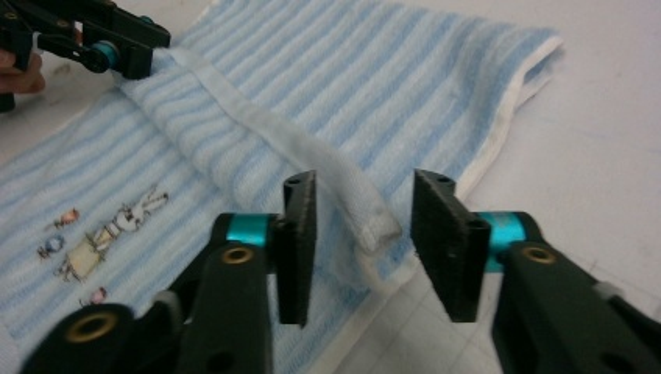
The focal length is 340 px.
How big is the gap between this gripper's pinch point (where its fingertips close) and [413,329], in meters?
0.049

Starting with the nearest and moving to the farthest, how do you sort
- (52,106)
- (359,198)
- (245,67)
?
(359,198) → (245,67) → (52,106)

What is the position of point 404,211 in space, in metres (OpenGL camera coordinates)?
(0.029, -0.010, -0.133)

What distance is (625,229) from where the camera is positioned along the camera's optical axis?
0.402 ft

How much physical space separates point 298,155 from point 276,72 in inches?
4.01

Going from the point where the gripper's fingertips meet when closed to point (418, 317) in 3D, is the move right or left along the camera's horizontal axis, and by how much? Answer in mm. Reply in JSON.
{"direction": "right", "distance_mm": 23}

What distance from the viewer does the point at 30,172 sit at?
220 mm

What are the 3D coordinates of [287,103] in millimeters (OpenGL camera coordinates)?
(-26, 50, -206)

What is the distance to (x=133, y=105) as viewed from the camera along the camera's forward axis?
0.235m

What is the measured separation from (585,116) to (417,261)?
0.369ft

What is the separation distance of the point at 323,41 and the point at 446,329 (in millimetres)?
199

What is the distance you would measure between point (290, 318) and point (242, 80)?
0.193m

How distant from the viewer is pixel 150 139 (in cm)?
21.2

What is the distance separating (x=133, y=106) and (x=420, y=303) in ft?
0.738

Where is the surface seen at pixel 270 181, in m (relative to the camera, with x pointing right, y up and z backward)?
(-0.027, 0.002, -0.155)

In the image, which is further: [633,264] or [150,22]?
[150,22]

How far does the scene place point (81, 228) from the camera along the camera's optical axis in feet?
0.594

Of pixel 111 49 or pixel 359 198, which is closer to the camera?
pixel 359 198

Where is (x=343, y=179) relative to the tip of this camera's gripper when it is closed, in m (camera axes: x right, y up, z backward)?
(-0.004, 0.009, -0.008)

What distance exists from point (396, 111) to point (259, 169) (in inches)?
3.12

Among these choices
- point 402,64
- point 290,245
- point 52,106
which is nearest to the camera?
point 290,245

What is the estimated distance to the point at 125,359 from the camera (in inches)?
1.91

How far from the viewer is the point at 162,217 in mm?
175

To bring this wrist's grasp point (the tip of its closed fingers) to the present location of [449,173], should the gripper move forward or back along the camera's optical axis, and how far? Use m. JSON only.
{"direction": "forward", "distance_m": 0.039}

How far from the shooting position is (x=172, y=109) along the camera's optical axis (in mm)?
212

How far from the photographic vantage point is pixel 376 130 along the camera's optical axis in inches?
6.98
